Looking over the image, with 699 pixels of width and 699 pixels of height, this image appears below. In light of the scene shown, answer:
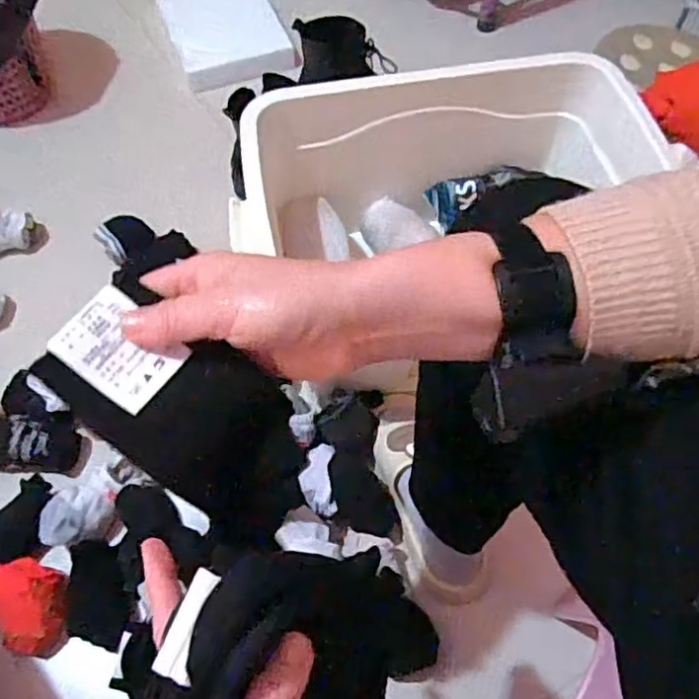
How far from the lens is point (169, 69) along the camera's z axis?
1.19m

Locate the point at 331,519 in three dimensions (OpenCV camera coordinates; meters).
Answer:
(-0.022, 0.199, 0.746)

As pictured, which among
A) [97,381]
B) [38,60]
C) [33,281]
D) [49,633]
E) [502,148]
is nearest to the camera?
[97,381]

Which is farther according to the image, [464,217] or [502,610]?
[464,217]

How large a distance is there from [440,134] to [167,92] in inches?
22.36

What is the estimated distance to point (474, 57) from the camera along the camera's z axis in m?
1.38

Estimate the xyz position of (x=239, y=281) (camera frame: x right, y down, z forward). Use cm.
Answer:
(-5.3, -3.2, 30.8)

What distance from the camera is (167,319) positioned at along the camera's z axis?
12.39 inches

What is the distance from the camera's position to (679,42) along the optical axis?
93.6 cm

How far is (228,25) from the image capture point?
1.20m

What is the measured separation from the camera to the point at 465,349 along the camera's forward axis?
13.29 inches

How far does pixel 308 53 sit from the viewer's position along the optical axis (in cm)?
103.3

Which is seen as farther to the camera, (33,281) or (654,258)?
(33,281)

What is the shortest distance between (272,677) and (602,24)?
1482 mm

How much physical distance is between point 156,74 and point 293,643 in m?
1.16

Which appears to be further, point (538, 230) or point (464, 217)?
point (464, 217)

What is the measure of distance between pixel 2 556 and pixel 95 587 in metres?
0.12

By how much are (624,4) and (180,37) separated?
0.89 meters

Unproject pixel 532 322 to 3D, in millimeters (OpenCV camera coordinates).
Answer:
(89, -13, 321)

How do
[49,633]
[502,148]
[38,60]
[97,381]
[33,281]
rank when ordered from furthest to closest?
[38,60] > [33,281] > [502,148] > [49,633] > [97,381]

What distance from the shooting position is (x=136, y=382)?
320 millimetres

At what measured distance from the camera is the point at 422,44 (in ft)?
4.37
